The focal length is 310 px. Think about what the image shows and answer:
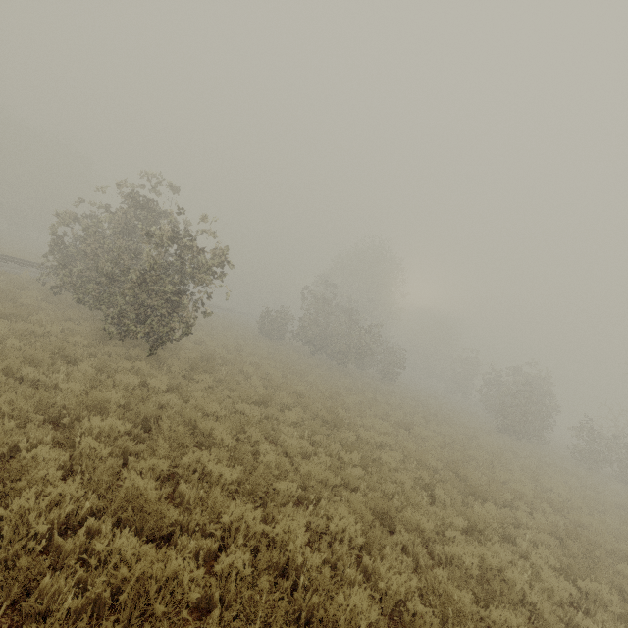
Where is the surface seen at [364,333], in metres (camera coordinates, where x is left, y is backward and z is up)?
(-4.62, -28.73, -1.75)

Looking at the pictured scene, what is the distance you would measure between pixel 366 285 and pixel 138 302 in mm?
34902

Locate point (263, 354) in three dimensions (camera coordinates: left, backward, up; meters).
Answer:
(3.31, -20.59, -2.67)

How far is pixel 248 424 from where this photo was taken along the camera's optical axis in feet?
27.3

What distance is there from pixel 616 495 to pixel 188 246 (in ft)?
87.7

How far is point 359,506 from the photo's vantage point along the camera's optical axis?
19.7 feet

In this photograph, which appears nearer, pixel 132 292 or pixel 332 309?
pixel 132 292

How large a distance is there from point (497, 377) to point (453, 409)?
18.0 feet

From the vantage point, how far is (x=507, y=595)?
525cm

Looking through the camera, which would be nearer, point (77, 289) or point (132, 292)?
point (132, 292)

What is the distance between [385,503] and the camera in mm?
6715

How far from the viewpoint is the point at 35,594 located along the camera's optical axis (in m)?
3.10

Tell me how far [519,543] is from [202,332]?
700 inches

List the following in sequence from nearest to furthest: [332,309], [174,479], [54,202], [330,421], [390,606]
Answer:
[390,606], [174,479], [330,421], [332,309], [54,202]

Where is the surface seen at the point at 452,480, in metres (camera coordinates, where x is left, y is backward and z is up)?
(-4.39, -9.93, -5.26)

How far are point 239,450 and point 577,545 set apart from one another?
9.44 metres

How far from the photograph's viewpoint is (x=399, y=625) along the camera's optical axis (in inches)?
172

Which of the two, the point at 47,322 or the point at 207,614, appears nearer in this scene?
the point at 207,614

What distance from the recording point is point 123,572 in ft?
10.3

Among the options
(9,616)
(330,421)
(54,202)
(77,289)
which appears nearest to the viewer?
(9,616)

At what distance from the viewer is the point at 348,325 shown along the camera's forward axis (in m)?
29.6
